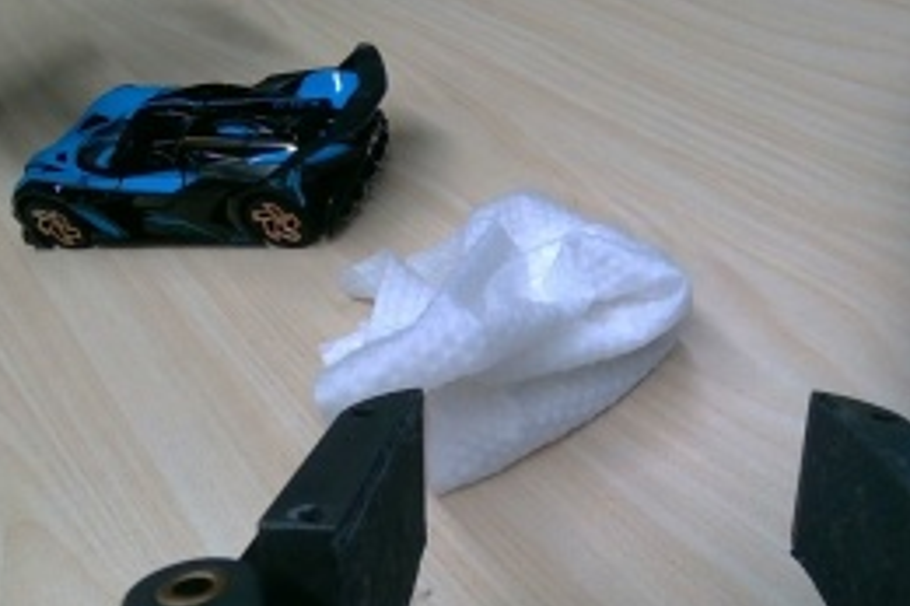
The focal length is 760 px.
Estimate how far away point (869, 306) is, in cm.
19.6
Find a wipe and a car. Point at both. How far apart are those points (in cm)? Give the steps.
Wipe: pixel (526, 317), depth ≈ 16.2 cm
Car: pixel (215, 162), depth ≈ 24.2 cm
Offset across the image ≈ 11.6 cm
Depth offset = 24.2 - 16.2 = 8.0 cm
Straight-line distance = √(offset across the image² + depth offset²) = √(11.6² + 8.0²) = 14.1 cm
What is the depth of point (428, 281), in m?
0.206
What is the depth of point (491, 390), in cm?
17.3
